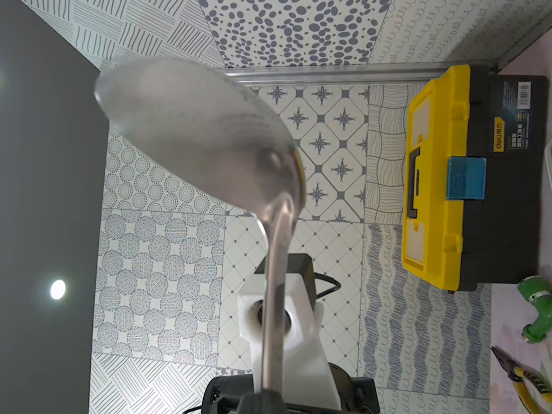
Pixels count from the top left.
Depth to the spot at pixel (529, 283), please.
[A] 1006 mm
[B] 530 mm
B
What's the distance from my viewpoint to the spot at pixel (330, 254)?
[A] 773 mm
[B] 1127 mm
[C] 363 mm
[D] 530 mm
A
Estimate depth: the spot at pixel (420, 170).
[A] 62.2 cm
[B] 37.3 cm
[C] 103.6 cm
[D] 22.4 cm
A
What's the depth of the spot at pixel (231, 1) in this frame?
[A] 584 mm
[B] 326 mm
A
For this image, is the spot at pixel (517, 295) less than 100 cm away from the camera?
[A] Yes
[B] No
A
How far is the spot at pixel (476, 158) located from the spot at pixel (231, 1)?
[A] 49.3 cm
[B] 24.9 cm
A
